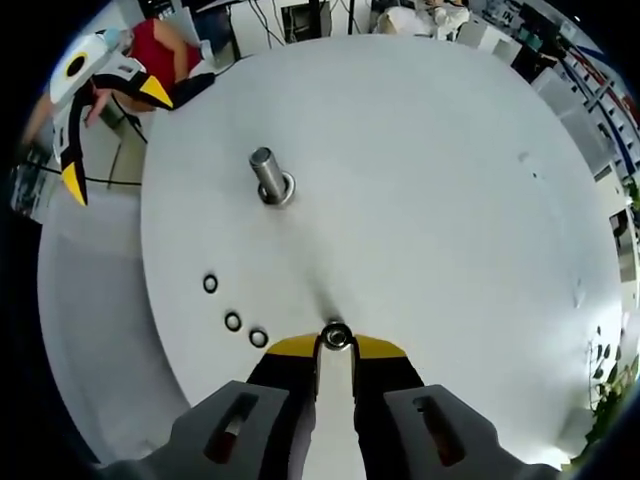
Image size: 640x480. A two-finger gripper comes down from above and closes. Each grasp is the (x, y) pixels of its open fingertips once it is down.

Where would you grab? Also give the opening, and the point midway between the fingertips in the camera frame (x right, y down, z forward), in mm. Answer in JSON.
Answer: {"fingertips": [[248, 187], [292, 166]], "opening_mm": 42, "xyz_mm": [-50, -58, 171]}

